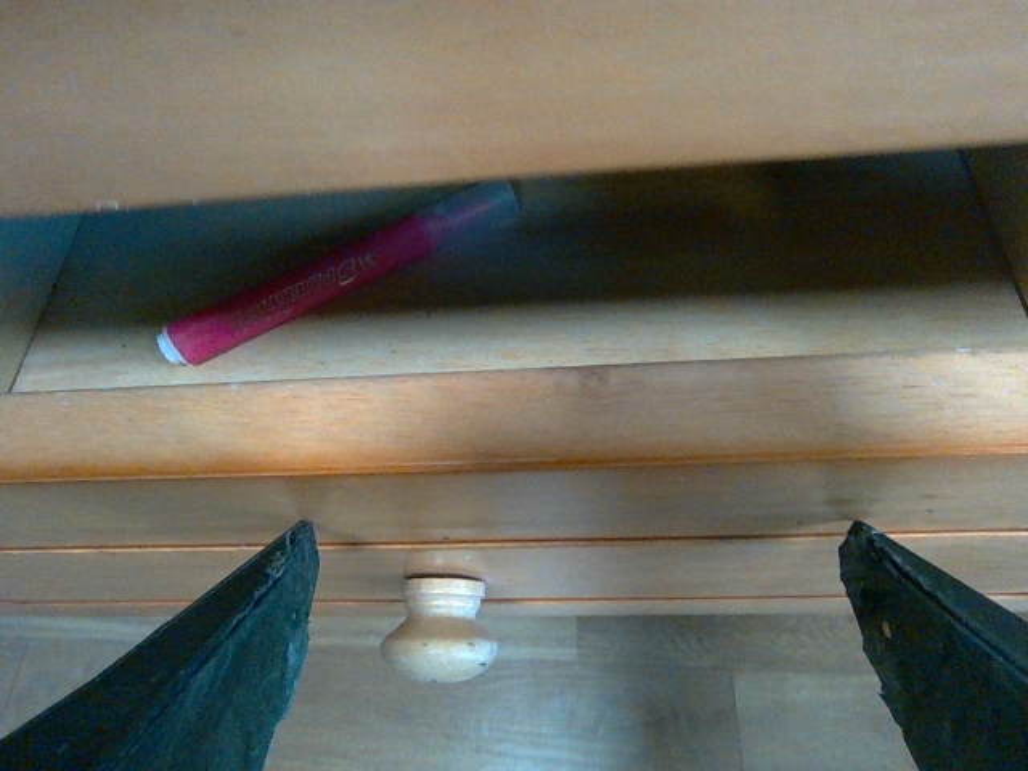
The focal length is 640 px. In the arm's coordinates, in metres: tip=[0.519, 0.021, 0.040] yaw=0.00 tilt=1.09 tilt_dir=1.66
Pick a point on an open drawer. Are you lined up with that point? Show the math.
Open drawer: pixel (514, 410)
Where the gripper would land if lowered straight down: (565, 537)
Error right in the picture ≈ -0.004 m
Error up in the picture ≈ 0.008 m
Picture right, in the arm's axes = (cos(yaw), sin(yaw)) = (cos(0.00), sin(0.00)) = (1.000, 0.000)
Picture up, in the arm's axes = (-sin(yaw), cos(yaw)) = (0.000, 1.000)
Move = error right × picture right + error up × picture up = -0.004 × (1.000, 0.000) + 0.008 × (0.000, 1.000) = (-0.004, 0.008) m
Goal = tip + move = (0.519, 0.021) + (-0.004, 0.008) = (0.515, 0.029) m
Distance to move = √((-0.004)² + 0.008²) = 0.009 m
Lined up (within 0.02 m)? 0.009 < 0.02, so yes
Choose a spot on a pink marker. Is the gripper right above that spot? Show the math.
Pink marker: pixel (330, 273)
Where the gripper would land if lowered straight down: (565, 537)
Error right in the picture ≈ -0.079 m
Error up in the picture ≈ 0.110 m
Picture right, in the arm's axes = (cos(yaw), sin(yaw)) = (cos(0.00), sin(0.00)) = (1.000, 0.000)
Picture up, in the arm's axes = (-sin(yaw), cos(yaw)) = (0.000, 1.000)
Move = error right × picture right + error up × picture up = -0.079 × (1.000, 0.000) + 0.110 × (0.000, 1.000) = (-0.079, 0.110) m
Goal = tip + move = (0.519, 0.021) + (-0.079, 0.110) = (0.440, 0.131) m
Distance to move = √((-0.079)² + 0.110²) = 0.135 m
Lined up (within 0.02 m)? 0.135 ≥ 0.02, so no
